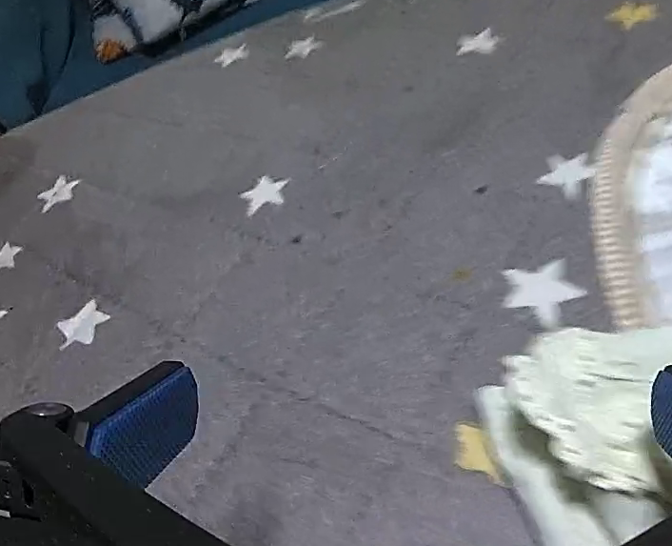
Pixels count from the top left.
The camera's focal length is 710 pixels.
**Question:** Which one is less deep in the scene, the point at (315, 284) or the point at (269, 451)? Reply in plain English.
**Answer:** From the camera's viewpoint, the closer of the point at (315, 284) and the point at (269, 451) is the point at (269, 451).

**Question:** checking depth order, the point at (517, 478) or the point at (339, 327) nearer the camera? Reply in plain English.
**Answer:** When the point at (517, 478) and the point at (339, 327) are compared by distance to the camera, the closer is the point at (517, 478).

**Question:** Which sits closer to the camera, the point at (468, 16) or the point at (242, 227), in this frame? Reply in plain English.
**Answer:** Of the point at (468, 16) and the point at (242, 227), the shallower in depth is the point at (242, 227).

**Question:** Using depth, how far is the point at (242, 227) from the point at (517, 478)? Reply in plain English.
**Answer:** The Euclidean distance from the point at (242, 227) to the point at (517, 478) measures 16.9 cm.

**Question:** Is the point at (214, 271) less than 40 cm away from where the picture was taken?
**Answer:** yes

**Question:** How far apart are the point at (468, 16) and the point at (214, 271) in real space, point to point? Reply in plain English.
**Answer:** The Euclidean distance from the point at (468, 16) to the point at (214, 271) measures 20.7 cm.

